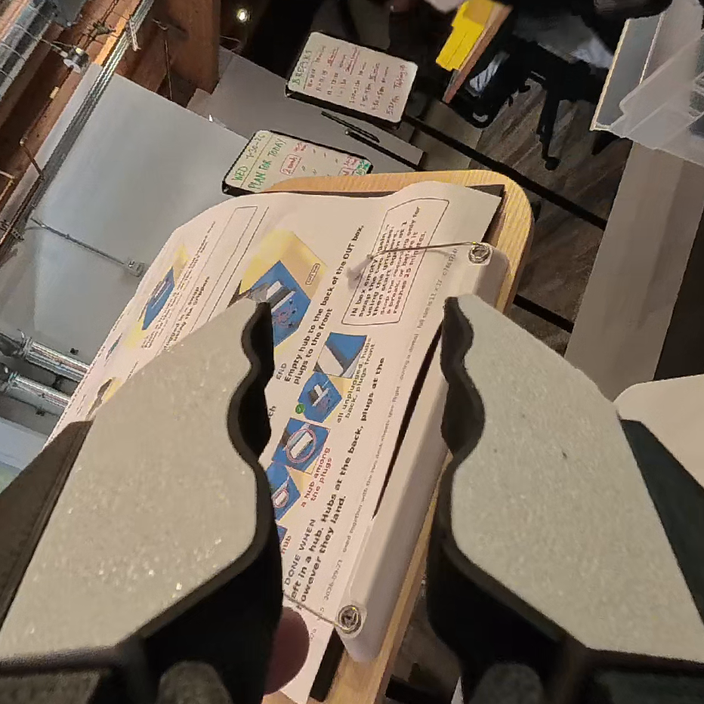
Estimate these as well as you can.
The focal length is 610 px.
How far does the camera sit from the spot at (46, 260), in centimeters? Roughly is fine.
441 centimeters, roughly.
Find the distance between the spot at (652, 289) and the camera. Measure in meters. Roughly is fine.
The depth is 0.49 meters.
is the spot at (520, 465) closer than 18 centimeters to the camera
Yes
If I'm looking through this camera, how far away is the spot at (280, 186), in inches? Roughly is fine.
19 inches or so.
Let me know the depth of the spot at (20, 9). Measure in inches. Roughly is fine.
About 119 inches from the camera.
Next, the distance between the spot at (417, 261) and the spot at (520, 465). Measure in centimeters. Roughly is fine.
It comes to 28 centimeters.
